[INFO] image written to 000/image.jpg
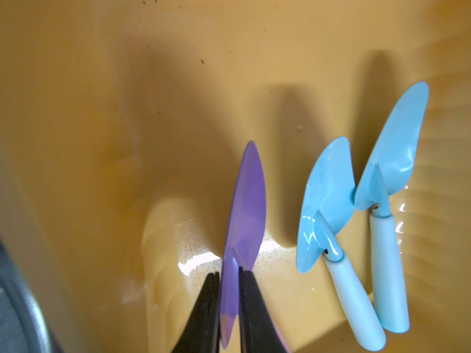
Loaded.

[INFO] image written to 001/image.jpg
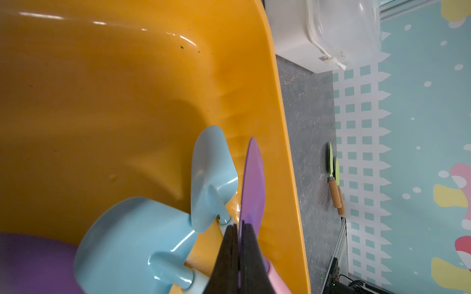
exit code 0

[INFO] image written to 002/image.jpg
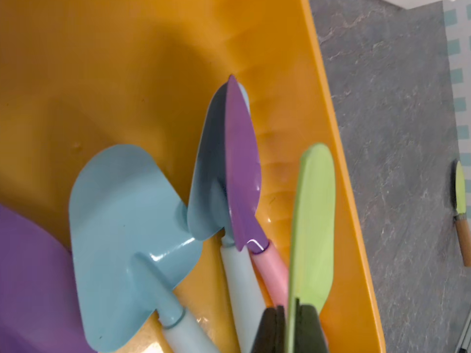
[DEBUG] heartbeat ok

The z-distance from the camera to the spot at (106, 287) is 171 mm.
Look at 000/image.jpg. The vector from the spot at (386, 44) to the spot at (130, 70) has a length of 170 mm.
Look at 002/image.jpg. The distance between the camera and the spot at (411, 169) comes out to 454 mm.
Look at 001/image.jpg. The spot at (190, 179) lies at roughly 153 mm from the camera.
